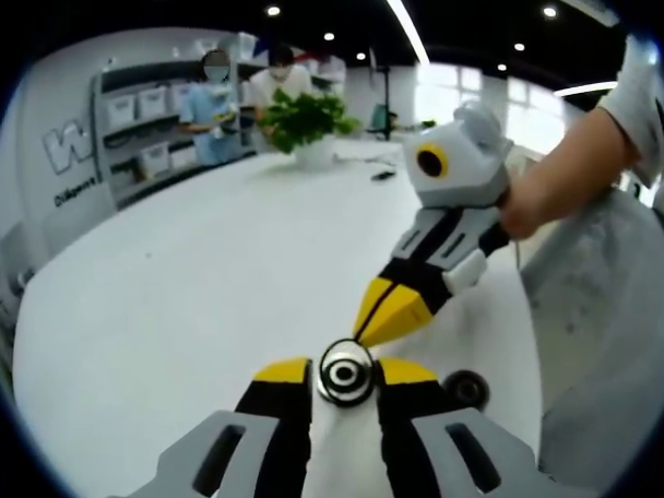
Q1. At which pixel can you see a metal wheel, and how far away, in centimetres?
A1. (347,376), 15 centimeters

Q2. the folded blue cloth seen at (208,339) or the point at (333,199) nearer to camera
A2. Can't see any folded blue cloth

